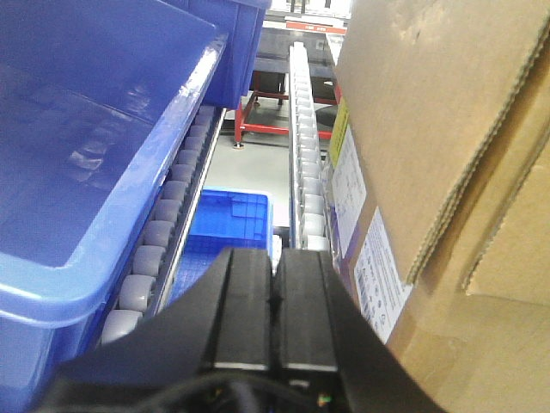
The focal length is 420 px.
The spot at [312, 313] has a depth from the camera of 9 centimeters.
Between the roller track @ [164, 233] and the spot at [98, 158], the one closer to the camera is the roller track @ [164, 233].
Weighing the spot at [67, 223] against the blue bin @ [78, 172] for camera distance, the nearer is the spot at [67, 223].
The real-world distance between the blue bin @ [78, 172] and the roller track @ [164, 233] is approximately 13 centimeters.
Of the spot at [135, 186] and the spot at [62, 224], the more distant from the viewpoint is the spot at [62, 224].
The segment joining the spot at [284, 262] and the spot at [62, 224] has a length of 35 centimeters.
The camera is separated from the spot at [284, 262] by 11 centimeters.
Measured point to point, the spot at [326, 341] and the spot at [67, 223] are 38 centimeters apart.
